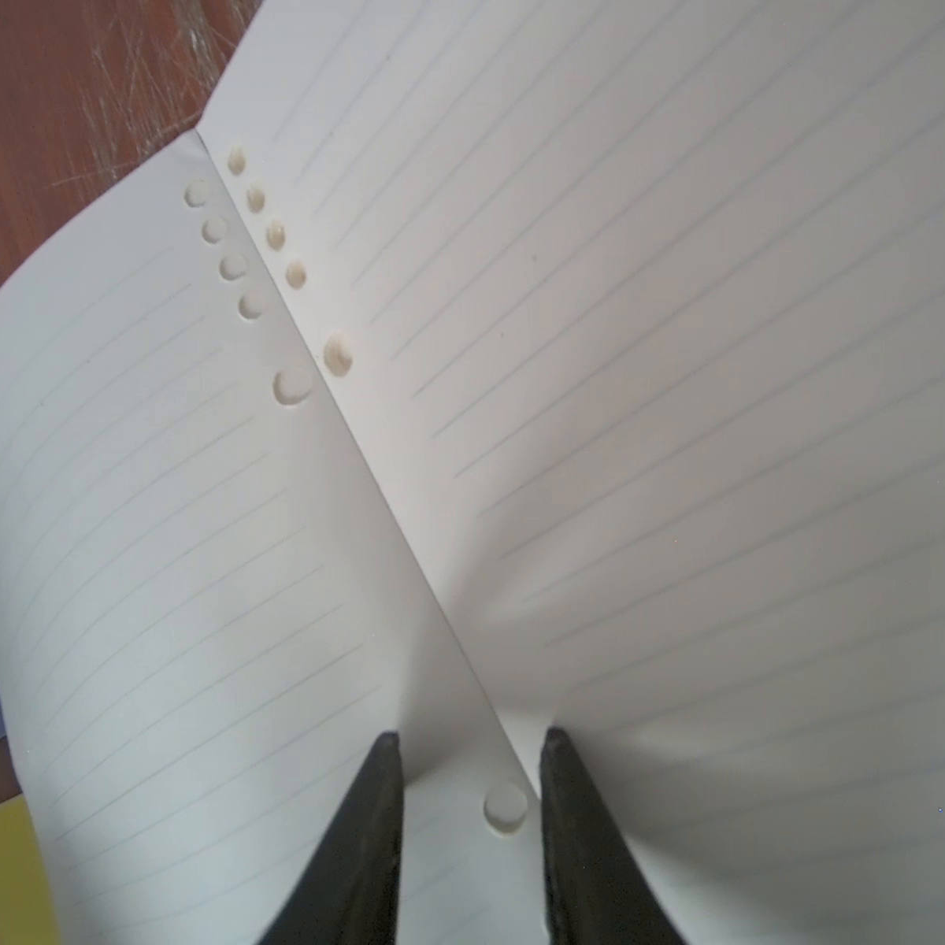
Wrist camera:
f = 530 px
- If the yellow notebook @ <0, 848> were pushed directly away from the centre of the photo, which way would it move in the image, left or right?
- Left
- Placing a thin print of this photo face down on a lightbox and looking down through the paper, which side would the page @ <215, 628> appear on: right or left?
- Right
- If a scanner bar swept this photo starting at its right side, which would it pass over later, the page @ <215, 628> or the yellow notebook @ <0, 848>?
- The yellow notebook
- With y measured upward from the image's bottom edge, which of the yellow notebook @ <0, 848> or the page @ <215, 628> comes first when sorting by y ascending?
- The yellow notebook
